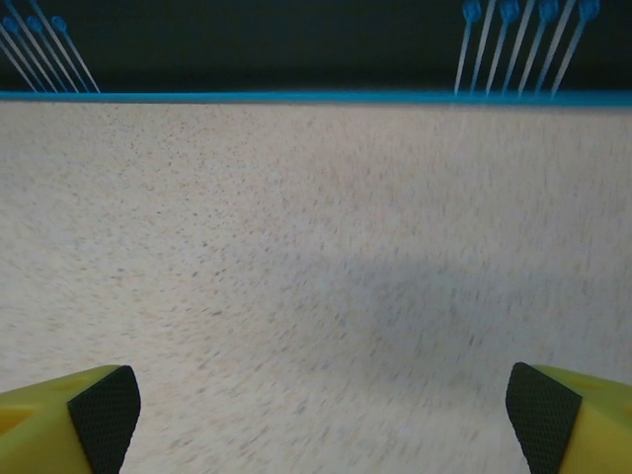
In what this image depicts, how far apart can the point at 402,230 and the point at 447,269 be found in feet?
0.174

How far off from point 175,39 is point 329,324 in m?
0.409

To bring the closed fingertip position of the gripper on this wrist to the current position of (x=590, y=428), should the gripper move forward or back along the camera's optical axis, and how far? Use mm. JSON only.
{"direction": "back", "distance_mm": 26}

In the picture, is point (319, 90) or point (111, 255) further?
point (319, 90)

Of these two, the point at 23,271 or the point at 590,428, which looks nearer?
the point at 590,428

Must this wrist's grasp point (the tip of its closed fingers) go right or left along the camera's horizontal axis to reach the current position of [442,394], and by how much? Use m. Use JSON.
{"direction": "right", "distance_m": 0.083}

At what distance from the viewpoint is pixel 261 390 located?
0.272 metres

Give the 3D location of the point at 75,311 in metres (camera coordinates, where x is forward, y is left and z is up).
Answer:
(0.327, 0.207, -0.060)

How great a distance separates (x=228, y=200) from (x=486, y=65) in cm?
32.6

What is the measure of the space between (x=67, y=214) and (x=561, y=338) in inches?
18.23

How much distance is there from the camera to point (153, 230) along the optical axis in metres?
0.374

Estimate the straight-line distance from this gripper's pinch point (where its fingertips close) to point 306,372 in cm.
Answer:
19.3

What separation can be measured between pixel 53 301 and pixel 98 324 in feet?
0.181

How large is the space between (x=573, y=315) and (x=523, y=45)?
297 mm

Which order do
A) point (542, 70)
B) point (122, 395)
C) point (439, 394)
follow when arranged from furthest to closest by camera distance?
point (542, 70) → point (439, 394) → point (122, 395)

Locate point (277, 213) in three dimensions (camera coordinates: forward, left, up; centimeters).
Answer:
(37.0, 3.8, 2.6)

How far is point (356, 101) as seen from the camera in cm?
47.0

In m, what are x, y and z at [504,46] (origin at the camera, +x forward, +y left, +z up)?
(0.416, -0.203, 0.211)

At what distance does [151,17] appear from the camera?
46.2cm

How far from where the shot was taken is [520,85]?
444 millimetres

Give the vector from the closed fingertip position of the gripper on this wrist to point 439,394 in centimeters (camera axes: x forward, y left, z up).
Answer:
(16.6, -8.1, -6.9)

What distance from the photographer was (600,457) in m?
0.065

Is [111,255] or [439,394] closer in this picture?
[439,394]

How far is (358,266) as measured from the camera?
32.6cm

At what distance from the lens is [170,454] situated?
25.3 centimetres

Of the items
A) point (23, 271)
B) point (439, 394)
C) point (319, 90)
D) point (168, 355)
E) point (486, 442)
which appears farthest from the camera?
point (319, 90)

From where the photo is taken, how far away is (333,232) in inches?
13.79
